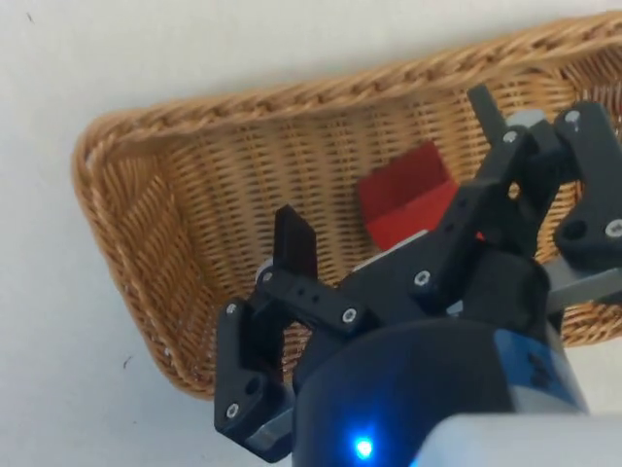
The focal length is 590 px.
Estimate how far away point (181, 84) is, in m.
0.325
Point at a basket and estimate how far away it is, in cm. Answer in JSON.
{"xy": [155, 224], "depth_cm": 33.7}
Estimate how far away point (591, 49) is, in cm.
27.0
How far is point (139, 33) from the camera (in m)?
0.309
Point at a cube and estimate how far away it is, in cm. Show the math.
Location: (403, 195)
Opposite edges: (364, 221), (448, 173)
Apparent size = √((448 − 364)² + (221 − 173)²) = 97 px
Real size ≈ 5.1 cm
Distance from the camera = focal length × real size ÷ apparent size = 590 × 5.1 ÷ 97 = 31.0 cm
